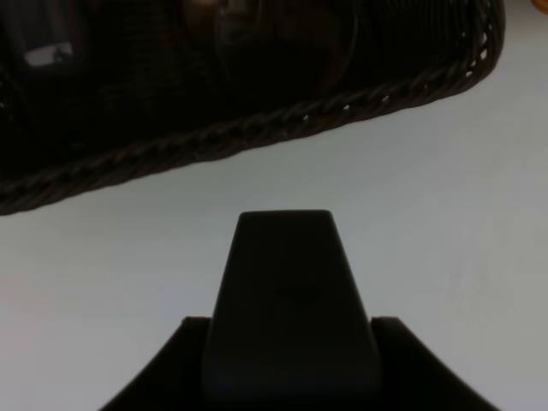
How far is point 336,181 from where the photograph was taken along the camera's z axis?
0.343 m

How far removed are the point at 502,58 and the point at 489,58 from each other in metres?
0.112

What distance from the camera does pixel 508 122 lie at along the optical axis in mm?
344

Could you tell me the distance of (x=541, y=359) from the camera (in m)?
0.362

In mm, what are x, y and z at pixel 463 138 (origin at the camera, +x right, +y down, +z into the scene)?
(125, -43, 345)

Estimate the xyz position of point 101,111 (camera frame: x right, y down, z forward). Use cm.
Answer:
(-10.7, -5.7, 32.5)

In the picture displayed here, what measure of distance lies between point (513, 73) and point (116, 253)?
0.928 ft

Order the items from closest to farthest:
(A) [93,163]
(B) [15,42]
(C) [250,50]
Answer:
1. (A) [93,163]
2. (B) [15,42]
3. (C) [250,50]

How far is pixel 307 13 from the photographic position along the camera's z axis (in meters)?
0.324

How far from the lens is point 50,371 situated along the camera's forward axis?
0.346 metres

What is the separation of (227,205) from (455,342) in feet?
0.595

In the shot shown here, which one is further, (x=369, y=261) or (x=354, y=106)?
(x=369, y=261)

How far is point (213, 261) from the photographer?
1.130ft

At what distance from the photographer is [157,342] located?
34.7cm

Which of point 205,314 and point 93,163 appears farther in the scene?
point 205,314

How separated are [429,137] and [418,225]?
59mm

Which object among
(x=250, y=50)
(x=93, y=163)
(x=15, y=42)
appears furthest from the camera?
(x=250, y=50)

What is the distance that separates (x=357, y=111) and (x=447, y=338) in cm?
19.3

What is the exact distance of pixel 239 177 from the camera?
1.115 feet

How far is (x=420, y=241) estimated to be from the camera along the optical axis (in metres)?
0.350

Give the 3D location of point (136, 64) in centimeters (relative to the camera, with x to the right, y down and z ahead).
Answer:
(-8.4, -8.5, 32.2)

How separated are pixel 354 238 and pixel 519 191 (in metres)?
0.114

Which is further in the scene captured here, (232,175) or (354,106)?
(232,175)
